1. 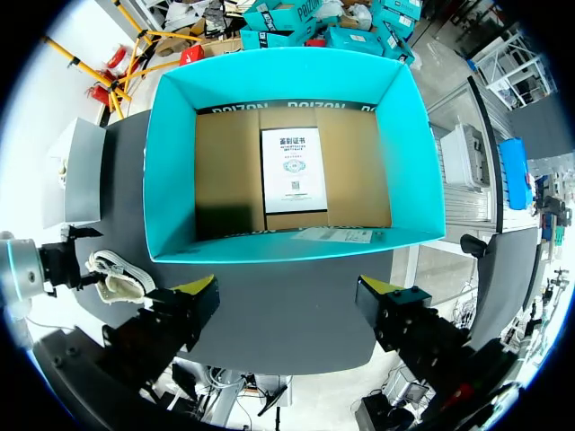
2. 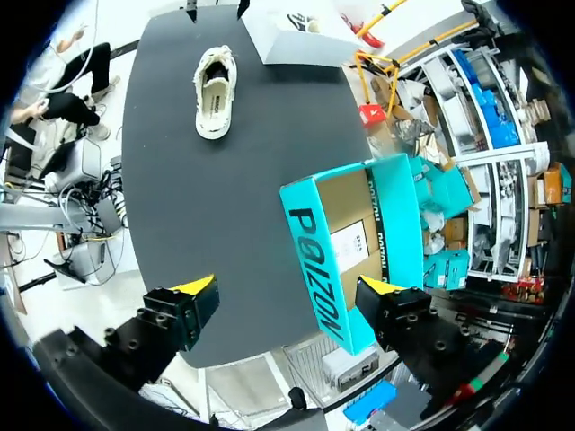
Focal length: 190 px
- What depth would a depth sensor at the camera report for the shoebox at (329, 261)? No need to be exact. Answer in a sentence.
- It's roughly 0.30 metres from the lens.
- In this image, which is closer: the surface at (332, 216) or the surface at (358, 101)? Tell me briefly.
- the surface at (332, 216)
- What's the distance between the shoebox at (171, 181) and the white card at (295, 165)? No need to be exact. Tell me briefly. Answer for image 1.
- Looks like 0.22 metres.
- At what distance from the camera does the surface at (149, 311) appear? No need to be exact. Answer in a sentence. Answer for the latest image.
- It's 0.06 metres away.
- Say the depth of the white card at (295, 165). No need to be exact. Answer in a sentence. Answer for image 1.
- The camera is 0.34 metres from the white card at (295, 165).
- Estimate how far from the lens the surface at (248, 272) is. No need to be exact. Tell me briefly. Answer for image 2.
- 0.40 metres or so.
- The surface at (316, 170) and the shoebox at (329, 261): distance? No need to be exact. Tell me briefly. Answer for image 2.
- Around 0.25 metres, point to point.
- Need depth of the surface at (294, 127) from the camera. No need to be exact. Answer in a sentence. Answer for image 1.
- Its depth is about 0.34 metres.
